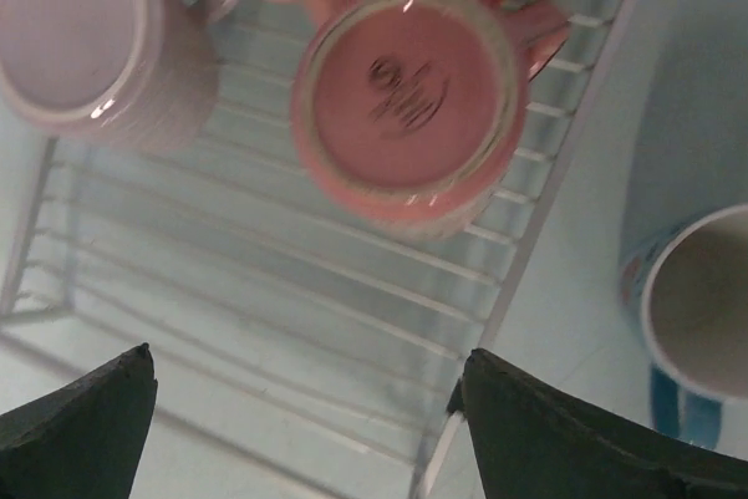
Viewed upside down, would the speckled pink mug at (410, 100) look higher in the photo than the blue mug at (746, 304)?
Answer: No
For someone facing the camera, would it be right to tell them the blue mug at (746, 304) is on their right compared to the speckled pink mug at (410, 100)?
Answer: No
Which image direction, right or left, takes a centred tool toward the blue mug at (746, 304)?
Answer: Right
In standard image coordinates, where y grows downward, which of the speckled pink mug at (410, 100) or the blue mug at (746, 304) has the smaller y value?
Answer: The speckled pink mug
